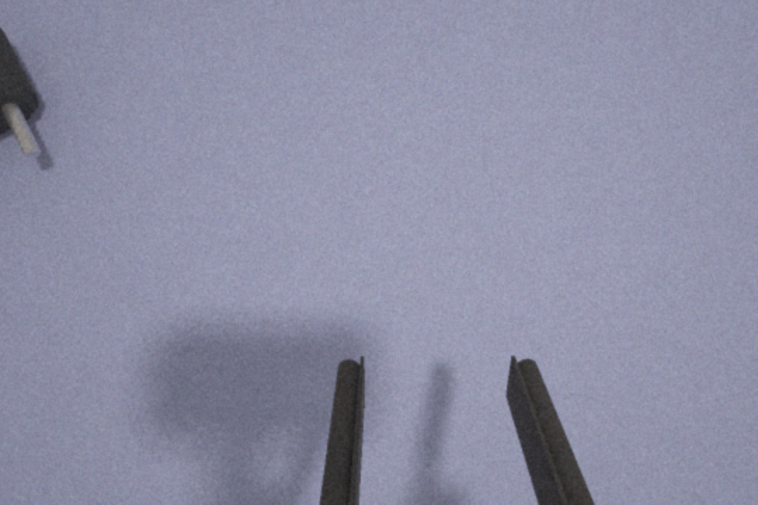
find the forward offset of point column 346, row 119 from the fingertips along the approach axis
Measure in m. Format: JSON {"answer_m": 0.090}
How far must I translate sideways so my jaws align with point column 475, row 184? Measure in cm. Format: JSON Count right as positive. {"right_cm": 1.9}
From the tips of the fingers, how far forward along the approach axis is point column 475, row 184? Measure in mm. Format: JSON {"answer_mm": 76}
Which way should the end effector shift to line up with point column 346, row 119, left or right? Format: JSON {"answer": "left"}
